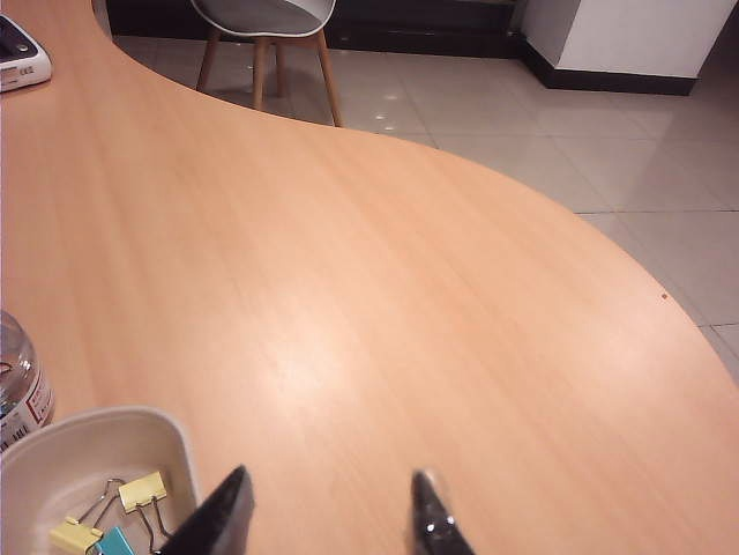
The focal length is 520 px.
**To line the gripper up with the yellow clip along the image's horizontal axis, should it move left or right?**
left

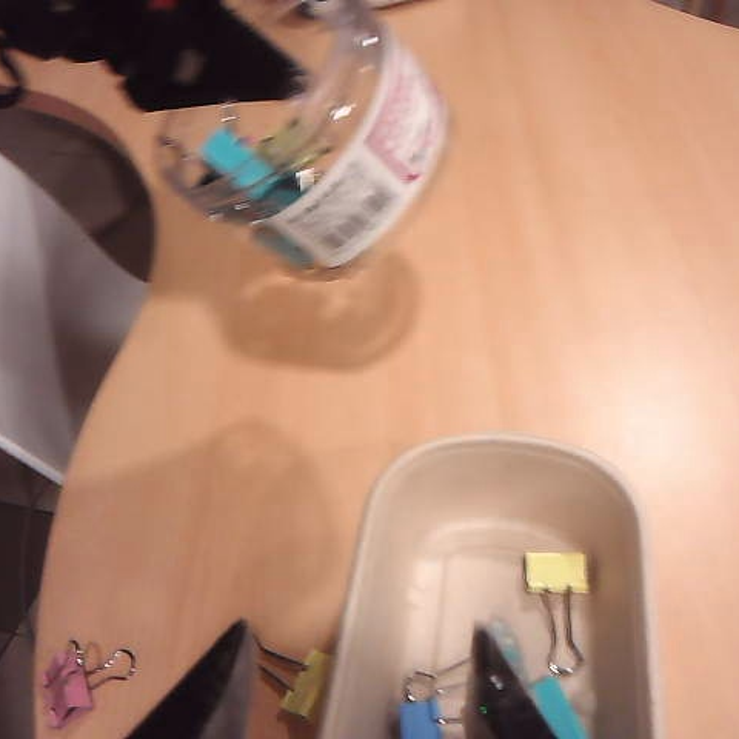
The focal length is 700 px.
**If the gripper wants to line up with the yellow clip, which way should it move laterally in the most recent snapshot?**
right

